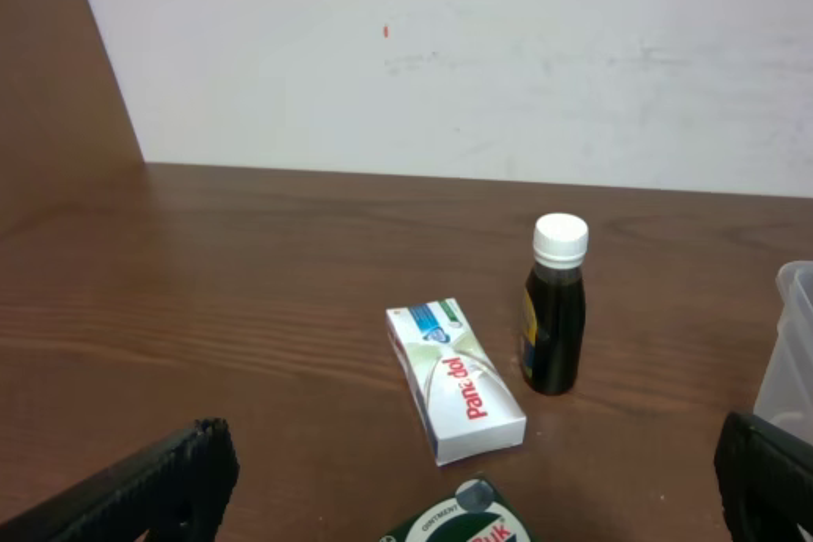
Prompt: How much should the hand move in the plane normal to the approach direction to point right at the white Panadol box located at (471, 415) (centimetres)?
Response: right 0.4 centimetres, down 12.3 centimetres

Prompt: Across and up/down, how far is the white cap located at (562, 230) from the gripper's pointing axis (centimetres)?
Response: right 5.3 centimetres, down 3.5 centimetres

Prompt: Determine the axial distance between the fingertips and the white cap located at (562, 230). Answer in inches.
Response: 7.3 inches

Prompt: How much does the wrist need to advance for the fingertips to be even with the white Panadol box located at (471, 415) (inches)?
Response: 5.4 inches

